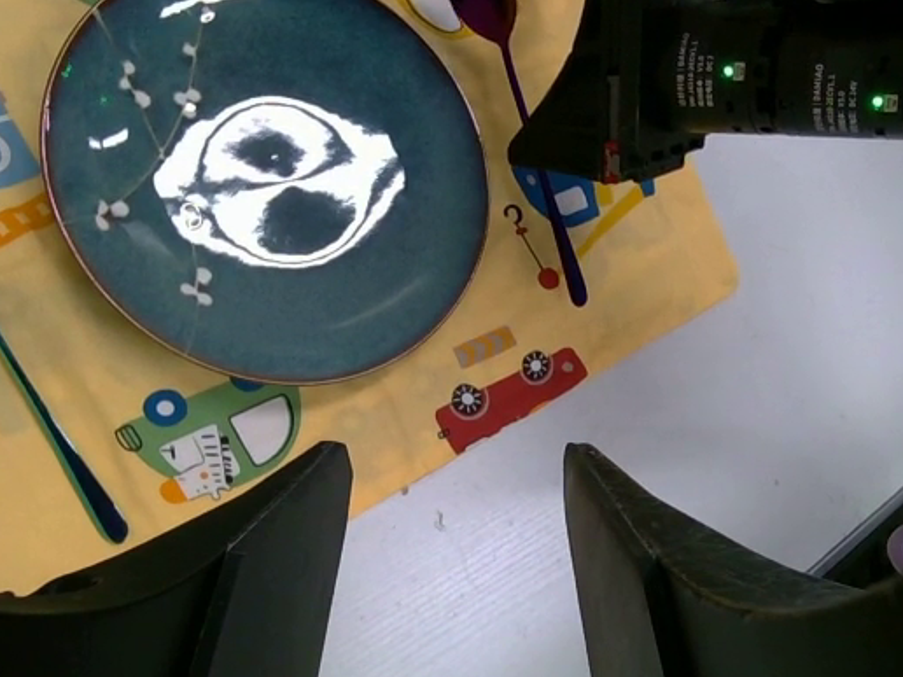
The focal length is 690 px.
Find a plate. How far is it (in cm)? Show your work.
Pixel: (266, 161)
Edge pixels: (99, 3), (430, 333)
Span in pixels = sqrt((430 - 99)**2 + (333 - 3)**2) = 467 px
True span ~ 21.3 cm
Depth = focal length * true span / span in pixels = 690 * 21.3 / 467 = 31.5 cm
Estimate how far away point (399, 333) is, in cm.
35.7
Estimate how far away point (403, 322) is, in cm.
35.9
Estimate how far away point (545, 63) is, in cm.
43.3
